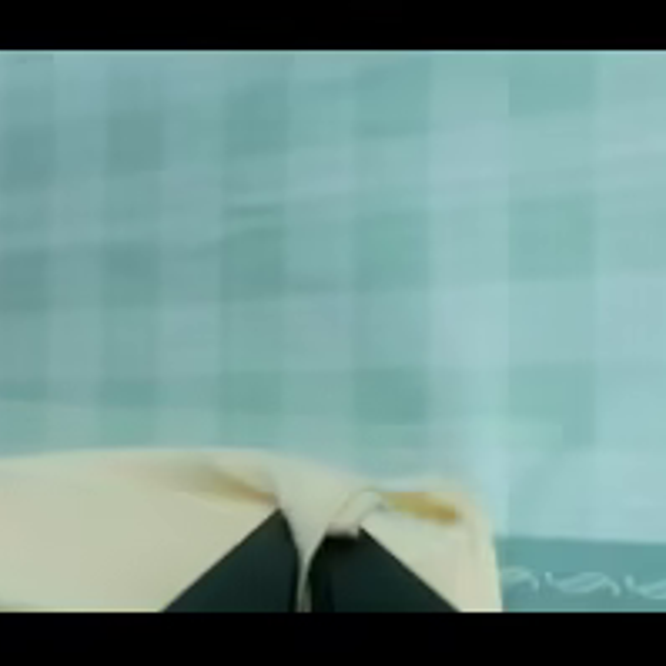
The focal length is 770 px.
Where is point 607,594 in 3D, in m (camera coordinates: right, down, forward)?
(0.131, 0.125, 0.369)

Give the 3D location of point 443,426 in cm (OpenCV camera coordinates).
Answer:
(5.8, 5.0, 40.6)

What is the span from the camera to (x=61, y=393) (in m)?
0.479

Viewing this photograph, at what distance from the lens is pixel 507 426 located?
0.395 metres

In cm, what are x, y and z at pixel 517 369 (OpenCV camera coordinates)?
(9.4, 1.9, 39.7)

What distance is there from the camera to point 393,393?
0.418m

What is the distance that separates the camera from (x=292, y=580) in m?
0.162

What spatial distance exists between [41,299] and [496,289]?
0.284 m

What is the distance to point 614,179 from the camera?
39.4cm

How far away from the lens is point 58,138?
1.616ft

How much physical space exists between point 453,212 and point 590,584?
201mm

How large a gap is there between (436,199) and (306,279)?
0.085 m

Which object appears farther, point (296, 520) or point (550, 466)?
point (550, 466)

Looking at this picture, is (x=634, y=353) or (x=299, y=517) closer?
(x=299, y=517)

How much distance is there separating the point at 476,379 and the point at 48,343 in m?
0.269

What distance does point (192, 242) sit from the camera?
0.465m

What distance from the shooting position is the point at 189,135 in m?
0.469

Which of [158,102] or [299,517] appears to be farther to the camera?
[158,102]

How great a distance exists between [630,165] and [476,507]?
18.7cm

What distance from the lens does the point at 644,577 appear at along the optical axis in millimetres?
365

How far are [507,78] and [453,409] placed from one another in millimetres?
177
